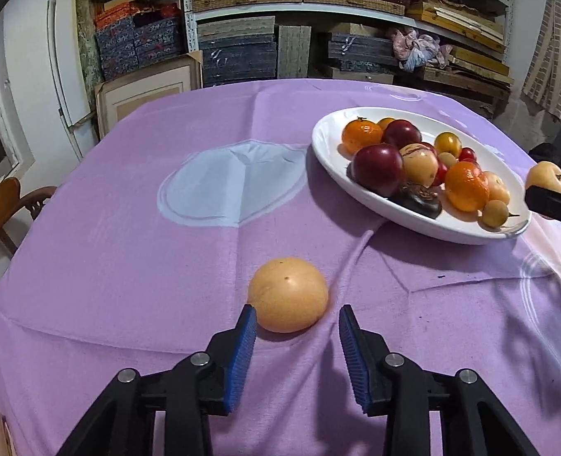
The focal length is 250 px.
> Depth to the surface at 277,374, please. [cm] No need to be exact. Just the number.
12
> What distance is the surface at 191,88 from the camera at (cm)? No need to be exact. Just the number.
108
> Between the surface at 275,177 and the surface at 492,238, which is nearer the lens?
surface at 492,238
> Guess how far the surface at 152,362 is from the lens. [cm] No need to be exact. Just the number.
13
